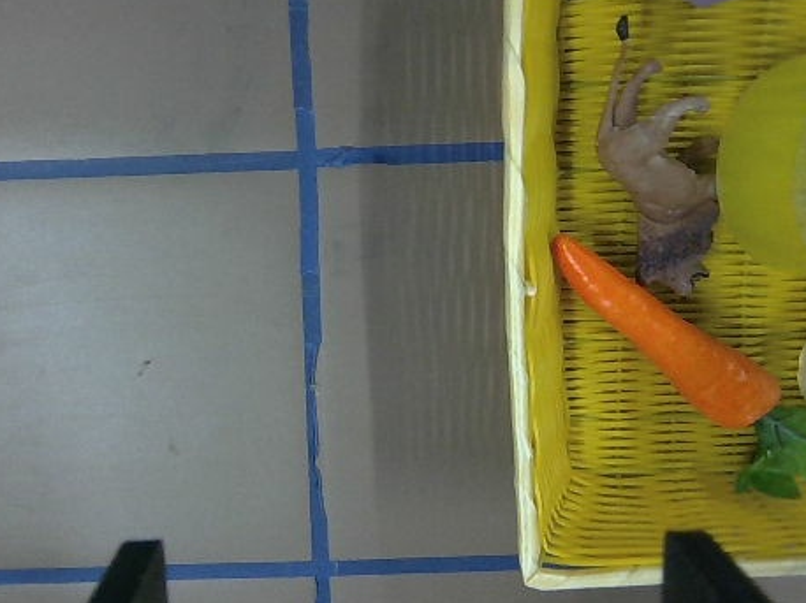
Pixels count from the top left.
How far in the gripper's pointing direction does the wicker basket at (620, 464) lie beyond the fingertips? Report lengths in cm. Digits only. 27.5
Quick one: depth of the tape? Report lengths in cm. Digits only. 35.2
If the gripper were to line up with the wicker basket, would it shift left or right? right
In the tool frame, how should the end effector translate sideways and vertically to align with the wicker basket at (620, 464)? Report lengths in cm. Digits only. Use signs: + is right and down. 13.2, 8.1
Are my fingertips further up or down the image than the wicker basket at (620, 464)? down
